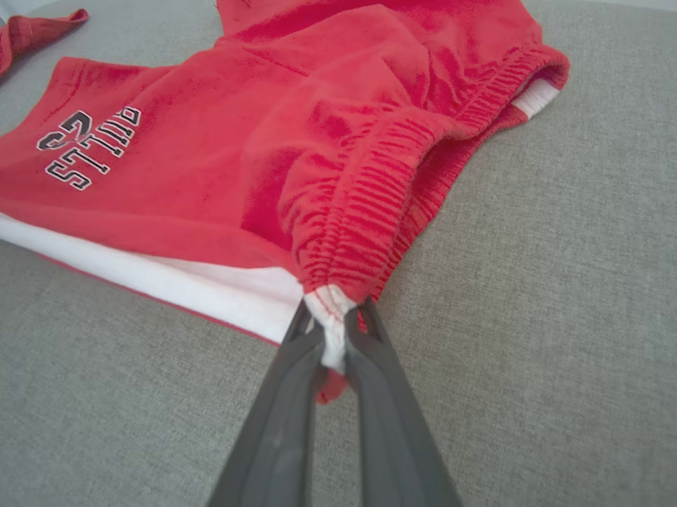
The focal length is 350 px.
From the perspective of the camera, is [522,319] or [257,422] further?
[522,319]

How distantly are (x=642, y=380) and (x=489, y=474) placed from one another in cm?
6.0

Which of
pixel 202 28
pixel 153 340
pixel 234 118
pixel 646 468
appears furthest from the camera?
pixel 202 28

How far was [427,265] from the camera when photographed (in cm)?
13.8

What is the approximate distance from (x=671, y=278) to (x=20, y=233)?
289mm

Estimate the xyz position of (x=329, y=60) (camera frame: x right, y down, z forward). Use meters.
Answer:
(-0.005, -0.107, 0.189)

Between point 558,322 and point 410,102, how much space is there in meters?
0.11

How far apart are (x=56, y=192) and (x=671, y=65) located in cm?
34.3

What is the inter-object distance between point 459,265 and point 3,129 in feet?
1.07

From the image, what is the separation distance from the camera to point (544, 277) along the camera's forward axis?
128mm

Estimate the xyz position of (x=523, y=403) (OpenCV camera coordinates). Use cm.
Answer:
(6.1, 5.0, 11.2)

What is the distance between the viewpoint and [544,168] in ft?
0.49

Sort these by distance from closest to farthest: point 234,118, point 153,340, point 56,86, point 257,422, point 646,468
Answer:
point 257,422 → point 646,468 → point 153,340 → point 234,118 → point 56,86

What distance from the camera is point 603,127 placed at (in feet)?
0.52

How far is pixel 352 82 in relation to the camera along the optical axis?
15.0cm

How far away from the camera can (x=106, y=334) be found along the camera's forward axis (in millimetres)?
152

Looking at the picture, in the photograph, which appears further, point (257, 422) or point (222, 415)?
point (222, 415)

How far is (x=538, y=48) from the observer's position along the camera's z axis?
6.21 inches

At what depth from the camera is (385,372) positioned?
0.07 m

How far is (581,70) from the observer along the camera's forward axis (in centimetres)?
18.2

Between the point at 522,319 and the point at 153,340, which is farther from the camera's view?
the point at 153,340

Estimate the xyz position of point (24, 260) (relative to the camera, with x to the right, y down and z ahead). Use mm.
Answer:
(-166, 4, 180)

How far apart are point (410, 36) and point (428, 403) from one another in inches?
6.60
